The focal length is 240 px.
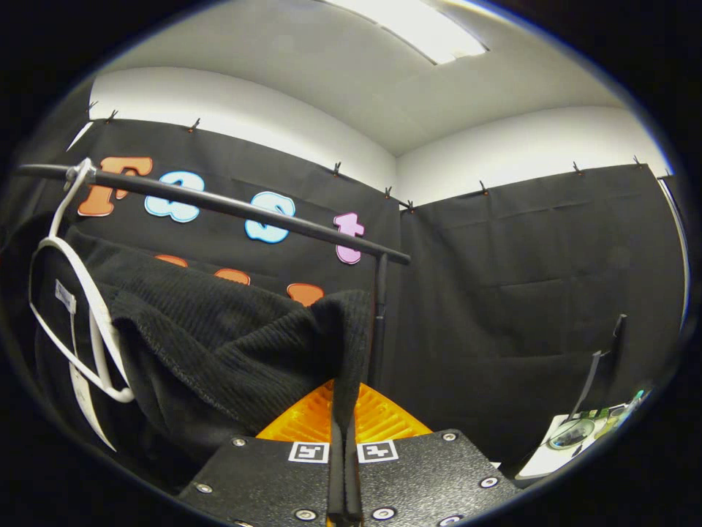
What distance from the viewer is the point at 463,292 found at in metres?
1.125

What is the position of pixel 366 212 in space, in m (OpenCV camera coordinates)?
(0.103, -0.370, 1.469)

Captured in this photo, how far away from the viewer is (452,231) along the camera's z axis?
1.322 metres

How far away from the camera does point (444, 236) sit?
135.2 centimetres

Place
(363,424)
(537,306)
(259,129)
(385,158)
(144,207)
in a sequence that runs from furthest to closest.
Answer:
(385,158), (259,129), (537,306), (144,207), (363,424)

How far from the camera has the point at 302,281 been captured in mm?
1070

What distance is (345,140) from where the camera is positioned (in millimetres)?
1960

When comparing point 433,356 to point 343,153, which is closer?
point 433,356

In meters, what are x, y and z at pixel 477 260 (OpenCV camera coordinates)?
(0.678, -0.023, 1.120)

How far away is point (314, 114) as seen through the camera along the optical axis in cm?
170.2

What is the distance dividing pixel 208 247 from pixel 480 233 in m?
1.342

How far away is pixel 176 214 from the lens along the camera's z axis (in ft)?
2.336

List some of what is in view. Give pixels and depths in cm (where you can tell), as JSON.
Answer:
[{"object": "white hanger", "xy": [80, 307]}, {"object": "rail", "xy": [235, 208], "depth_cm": 22.6}]

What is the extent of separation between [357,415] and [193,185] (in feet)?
3.446

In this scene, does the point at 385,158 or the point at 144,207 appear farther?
the point at 385,158

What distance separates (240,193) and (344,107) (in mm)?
1645

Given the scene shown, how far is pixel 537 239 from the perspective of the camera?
2.821ft

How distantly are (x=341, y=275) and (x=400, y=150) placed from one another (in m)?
2.003
